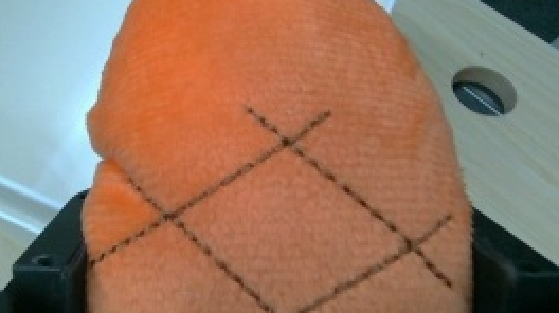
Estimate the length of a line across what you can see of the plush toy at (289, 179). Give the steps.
Physical size ~ 5.9 cm
Edges: (96, 179), (462, 179)
Size in pixels = 462 - 96 = 366 px
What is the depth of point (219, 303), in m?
0.07
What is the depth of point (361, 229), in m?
0.07
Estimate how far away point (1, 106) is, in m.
0.26
